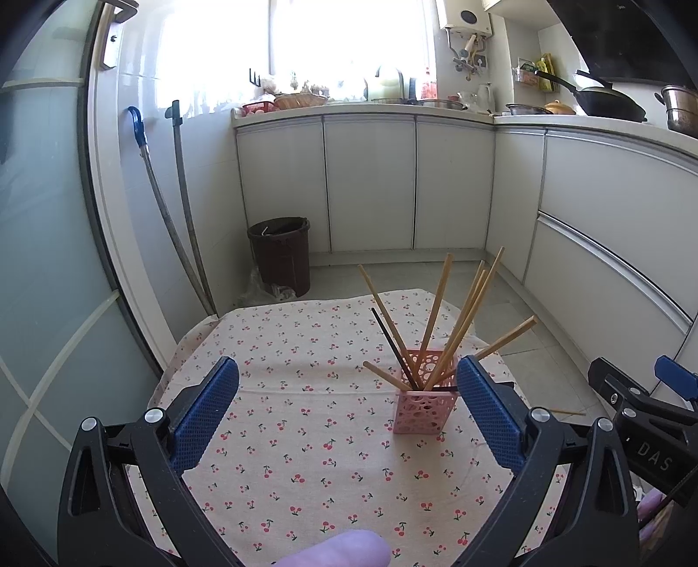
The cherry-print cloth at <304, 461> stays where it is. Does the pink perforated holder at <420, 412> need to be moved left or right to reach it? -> Left
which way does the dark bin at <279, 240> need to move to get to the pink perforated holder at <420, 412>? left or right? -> Right
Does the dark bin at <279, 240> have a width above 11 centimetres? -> Yes
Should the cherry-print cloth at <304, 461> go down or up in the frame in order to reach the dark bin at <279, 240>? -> Up
